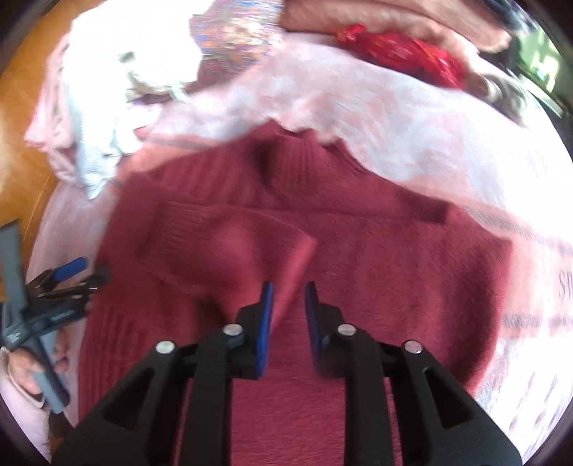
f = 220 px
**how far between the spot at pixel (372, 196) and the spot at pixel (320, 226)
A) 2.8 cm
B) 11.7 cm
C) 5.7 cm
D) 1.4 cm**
C) 5.7 cm

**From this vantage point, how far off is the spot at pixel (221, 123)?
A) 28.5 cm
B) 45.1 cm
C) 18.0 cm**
A) 28.5 cm

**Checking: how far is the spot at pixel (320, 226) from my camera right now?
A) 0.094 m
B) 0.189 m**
B) 0.189 m

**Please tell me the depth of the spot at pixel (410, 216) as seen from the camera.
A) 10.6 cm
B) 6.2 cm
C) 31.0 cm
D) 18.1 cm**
D) 18.1 cm

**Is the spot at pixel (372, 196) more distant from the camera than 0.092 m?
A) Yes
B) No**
A) Yes

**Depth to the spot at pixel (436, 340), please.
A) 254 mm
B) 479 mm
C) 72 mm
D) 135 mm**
D) 135 mm

